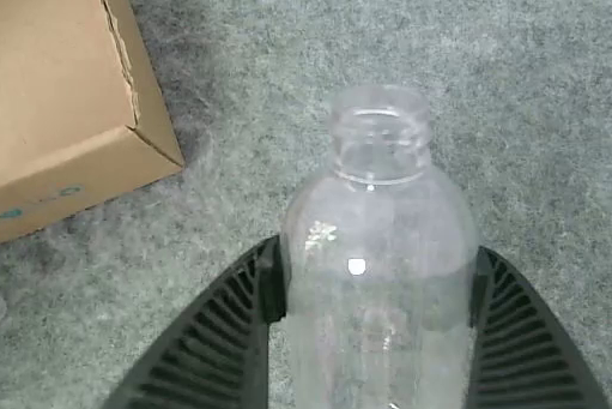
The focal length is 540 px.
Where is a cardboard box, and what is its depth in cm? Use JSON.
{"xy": [65, 89], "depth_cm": 25.9}
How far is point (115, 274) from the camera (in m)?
0.23
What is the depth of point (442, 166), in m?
0.25
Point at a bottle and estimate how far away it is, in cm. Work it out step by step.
Pixel: (379, 232)
Edges: (286, 272), (472, 272)
Apparent size = 472 - 286 = 186 px
Real size ≈ 4.5 cm
Depth = focal length * real size / apparent size = 540 * 4.5 / 186 = 13.1 cm
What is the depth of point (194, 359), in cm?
9.3
